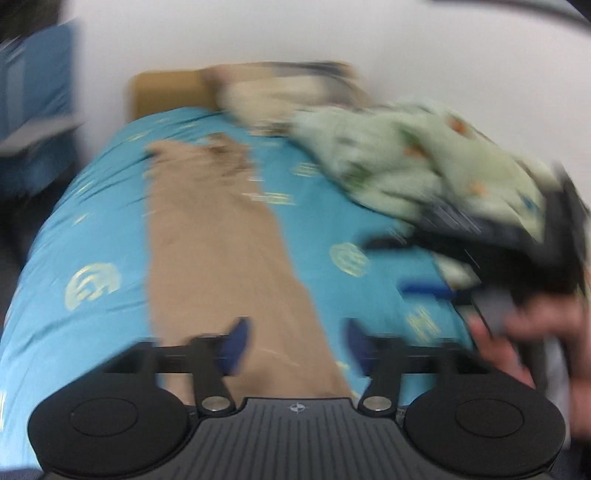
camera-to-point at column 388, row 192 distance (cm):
55
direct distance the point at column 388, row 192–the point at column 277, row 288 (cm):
36
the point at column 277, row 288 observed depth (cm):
33
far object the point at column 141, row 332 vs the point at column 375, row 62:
point at column 375, row 62
